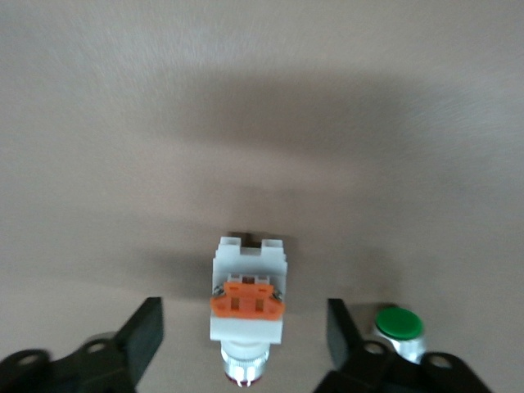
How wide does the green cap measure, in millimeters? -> 25 millimeters
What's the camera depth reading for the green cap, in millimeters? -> 176 millimeters
